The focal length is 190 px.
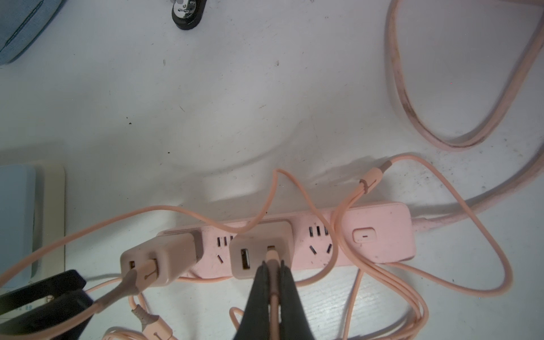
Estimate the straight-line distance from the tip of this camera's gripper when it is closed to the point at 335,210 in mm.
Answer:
85

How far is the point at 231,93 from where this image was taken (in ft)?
0.714

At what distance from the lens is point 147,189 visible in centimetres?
22.4

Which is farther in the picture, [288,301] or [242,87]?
[242,87]

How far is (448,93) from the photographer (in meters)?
0.182

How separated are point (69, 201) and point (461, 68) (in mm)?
459

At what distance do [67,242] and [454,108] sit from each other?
0.441 meters

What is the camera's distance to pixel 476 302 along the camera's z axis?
16.6 cm

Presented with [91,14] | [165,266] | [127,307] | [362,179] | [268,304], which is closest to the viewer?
[268,304]

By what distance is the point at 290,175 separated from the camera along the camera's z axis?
0.645ft

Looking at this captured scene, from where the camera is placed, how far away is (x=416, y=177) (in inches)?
7.10

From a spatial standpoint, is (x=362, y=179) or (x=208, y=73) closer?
(x=362, y=179)

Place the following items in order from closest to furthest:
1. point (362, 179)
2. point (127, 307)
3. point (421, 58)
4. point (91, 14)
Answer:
point (362, 179) < point (421, 58) < point (127, 307) < point (91, 14)

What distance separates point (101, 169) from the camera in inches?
9.30

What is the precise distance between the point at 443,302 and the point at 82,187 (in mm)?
407

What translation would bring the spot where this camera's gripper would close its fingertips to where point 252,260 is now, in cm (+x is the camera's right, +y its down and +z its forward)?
(-1.4, 0.5, 2.9)

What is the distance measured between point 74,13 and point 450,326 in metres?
0.553

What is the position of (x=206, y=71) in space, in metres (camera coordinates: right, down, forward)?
(-0.080, -0.107, 0.225)

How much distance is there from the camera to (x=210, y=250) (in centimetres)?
17.9

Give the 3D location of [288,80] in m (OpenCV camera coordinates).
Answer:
(0.016, -0.090, 0.208)

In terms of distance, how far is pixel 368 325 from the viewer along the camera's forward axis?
0.582 ft

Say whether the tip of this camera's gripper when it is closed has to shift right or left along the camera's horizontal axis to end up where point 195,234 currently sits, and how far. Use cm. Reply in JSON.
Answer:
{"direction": "left", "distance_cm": 7.4}

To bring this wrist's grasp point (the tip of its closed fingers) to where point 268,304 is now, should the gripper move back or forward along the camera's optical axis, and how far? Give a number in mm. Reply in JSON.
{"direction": "back", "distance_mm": 25}

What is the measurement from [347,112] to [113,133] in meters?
0.280

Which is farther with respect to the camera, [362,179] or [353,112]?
[353,112]

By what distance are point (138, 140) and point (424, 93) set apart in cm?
31.7

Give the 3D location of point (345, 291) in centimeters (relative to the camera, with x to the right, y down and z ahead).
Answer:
(6.8, 10.9, 18.3)
